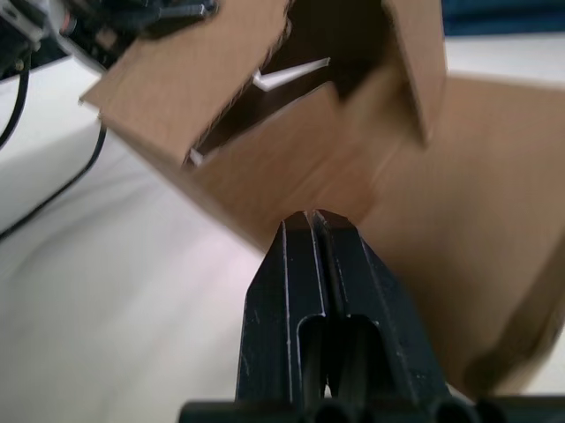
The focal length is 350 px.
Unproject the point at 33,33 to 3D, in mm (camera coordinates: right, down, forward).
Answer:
(-169, -119, 229)

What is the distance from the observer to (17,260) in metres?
0.25

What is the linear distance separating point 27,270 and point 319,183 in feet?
0.77

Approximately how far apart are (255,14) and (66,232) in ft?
0.76

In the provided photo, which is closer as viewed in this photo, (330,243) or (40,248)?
(330,243)

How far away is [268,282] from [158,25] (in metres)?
0.11

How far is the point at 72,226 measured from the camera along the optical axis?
0.852ft

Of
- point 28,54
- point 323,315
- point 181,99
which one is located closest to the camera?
point 323,315

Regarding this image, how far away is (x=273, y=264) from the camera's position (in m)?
0.07

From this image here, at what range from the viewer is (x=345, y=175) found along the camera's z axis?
0.12 metres

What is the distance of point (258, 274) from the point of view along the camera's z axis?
70mm

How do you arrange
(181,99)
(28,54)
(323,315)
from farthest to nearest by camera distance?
(28,54) → (181,99) → (323,315)

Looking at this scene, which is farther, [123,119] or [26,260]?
[26,260]

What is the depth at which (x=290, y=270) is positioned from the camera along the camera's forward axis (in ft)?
0.23

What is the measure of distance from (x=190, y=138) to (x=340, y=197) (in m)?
0.06

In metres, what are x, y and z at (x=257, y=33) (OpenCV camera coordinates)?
(-0.008, -0.050, 0.097)

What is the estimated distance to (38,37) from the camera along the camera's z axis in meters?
0.23

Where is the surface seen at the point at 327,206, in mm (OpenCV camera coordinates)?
(15, -1, 120)

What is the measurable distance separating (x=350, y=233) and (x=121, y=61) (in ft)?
0.40

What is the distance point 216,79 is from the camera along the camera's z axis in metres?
0.10

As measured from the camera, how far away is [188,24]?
0.12 meters

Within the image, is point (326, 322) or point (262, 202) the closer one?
point (326, 322)

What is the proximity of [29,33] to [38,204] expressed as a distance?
0.13 meters
